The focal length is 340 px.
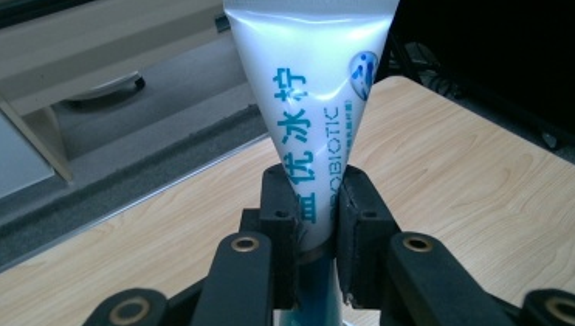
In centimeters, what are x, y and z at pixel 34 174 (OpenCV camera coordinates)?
(-99.1, 4.6, 127.9)

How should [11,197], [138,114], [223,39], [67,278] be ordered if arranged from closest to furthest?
[67,278] < [11,197] < [138,114] < [223,39]

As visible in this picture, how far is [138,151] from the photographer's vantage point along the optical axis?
1.45m

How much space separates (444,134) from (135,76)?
1701 millimetres

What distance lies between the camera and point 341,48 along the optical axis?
83 mm

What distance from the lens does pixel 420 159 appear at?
1.447ft

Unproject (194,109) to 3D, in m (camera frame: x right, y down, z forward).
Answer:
(-0.453, -0.259, 1.632)

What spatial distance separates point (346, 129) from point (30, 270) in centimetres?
45.1

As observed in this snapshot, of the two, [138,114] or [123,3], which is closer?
[123,3]

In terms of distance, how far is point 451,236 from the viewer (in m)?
0.36

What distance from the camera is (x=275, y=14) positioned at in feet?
0.27

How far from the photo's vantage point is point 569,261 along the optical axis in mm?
328

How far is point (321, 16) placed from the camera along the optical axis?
0.08 m

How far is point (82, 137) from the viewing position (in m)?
1.57

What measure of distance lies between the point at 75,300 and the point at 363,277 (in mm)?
383

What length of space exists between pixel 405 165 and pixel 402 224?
0.09 metres

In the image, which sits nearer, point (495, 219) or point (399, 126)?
point (495, 219)
